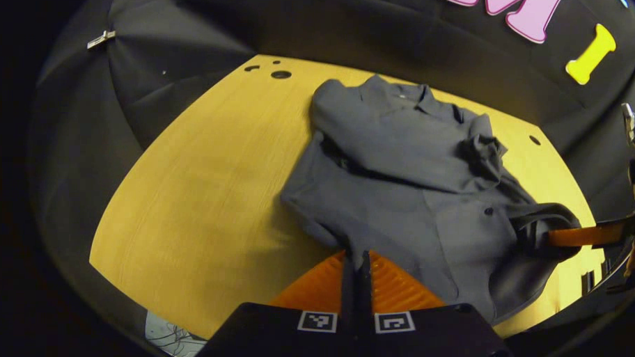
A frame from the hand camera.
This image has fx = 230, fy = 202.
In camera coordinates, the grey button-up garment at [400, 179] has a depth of twelve inches.
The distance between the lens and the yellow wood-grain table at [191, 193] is eleven inches.
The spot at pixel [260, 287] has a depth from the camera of nine inches.
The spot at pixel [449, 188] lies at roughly twelve inches from the camera.
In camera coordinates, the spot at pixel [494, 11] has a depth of nine inches.
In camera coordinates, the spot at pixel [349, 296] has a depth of four inches.
